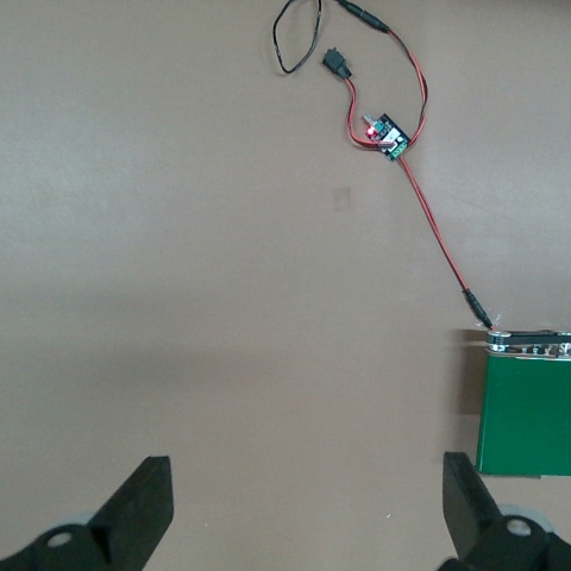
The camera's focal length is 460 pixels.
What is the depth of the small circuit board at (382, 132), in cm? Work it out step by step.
Real span ≈ 6.3 cm
Edges: (366, 115), (402, 152)
Span in pixels = sqrt((402 - 366)^2 + (152 - 115)^2) = 52 px
Depth = focal length * real span / span in pixels = 460 * 6.3 / 52 = 55.7 cm
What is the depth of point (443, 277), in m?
0.60
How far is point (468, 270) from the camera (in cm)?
60.4
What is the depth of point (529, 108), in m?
0.58
